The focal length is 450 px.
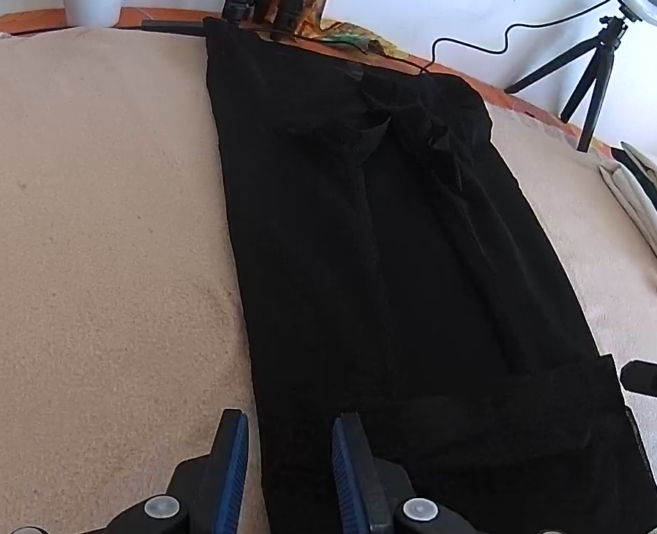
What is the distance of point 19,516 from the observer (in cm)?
10.5

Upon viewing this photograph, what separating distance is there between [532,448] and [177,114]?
0.888 feet

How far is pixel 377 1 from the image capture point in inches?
16.82

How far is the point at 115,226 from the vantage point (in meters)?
0.192

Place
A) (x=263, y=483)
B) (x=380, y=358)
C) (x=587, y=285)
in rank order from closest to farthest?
(x=263, y=483)
(x=380, y=358)
(x=587, y=285)

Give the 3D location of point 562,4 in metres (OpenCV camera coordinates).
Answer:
(0.303, -0.334, 0.443)

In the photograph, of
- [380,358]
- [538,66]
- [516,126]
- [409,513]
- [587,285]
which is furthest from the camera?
[538,66]

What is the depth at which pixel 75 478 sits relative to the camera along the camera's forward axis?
0.399 feet

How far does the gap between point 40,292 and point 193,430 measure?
0.284 feet

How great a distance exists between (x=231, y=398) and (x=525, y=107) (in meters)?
0.557

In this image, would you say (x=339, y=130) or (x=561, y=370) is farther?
(x=339, y=130)

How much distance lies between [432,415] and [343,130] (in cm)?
16.7

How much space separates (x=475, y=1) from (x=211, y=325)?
479 mm

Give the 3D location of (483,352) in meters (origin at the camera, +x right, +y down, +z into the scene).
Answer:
(0.078, 0.042, 0.213)

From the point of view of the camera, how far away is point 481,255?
260 mm

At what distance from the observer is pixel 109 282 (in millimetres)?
173

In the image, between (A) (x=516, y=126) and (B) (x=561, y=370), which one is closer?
(B) (x=561, y=370)

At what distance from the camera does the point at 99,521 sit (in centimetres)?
11.6

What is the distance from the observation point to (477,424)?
0.183 metres

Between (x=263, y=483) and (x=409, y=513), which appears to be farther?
(x=263, y=483)

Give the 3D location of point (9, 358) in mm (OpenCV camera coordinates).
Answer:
(-120, 33, 137)

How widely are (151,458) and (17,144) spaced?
0.623 ft

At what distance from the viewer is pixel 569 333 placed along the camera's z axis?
9.78 inches
